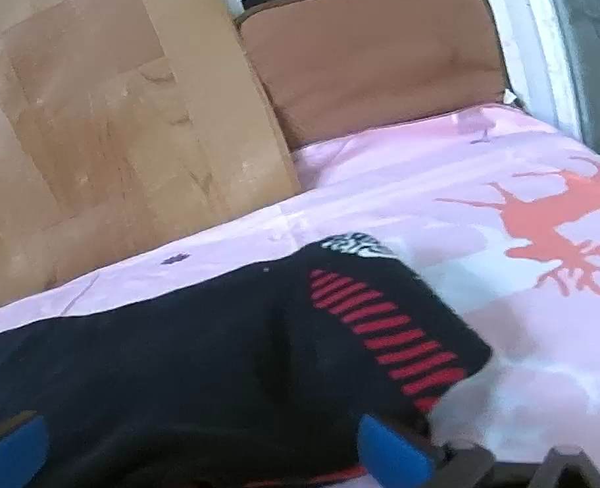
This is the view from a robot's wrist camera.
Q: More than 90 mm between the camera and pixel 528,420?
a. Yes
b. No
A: a
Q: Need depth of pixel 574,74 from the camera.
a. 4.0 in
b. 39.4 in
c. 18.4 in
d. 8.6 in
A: c
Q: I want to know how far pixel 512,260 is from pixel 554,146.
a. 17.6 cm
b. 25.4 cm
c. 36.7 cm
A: b
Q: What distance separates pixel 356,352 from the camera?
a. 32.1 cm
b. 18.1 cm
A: b
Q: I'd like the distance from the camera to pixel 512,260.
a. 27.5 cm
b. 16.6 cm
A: a
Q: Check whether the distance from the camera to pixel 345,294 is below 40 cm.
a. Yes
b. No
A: a
